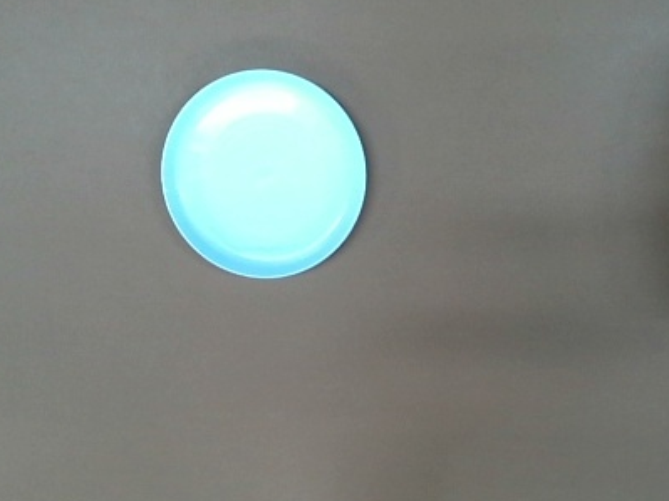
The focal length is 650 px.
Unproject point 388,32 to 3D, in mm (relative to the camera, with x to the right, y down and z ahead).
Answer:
(47, -189, 584)

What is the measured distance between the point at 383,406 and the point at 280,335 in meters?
0.125

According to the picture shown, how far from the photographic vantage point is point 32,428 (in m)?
0.664

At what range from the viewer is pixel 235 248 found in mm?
615

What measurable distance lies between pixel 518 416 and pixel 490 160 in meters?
0.255

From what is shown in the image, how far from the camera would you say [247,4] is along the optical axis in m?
0.584

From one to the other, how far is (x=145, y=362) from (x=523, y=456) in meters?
0.396

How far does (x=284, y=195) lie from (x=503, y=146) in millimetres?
204

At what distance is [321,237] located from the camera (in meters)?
0.607

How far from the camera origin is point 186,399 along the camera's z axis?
2.137 ft

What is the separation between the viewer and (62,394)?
65.6 cm

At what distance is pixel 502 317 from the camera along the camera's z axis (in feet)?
2.043

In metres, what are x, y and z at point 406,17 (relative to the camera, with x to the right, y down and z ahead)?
(0.062, -0.201, 0.581)

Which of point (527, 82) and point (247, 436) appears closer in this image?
point (527, 82)

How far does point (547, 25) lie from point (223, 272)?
365 mm

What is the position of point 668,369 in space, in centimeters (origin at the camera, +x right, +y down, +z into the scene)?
(32.6, 11.6, 62.5)

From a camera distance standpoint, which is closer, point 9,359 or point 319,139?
point 319,139

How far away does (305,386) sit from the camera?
64.3 cm

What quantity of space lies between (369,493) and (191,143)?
1.289ft

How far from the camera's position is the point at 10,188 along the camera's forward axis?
0.621m

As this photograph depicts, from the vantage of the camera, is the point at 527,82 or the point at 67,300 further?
the point at 67,300
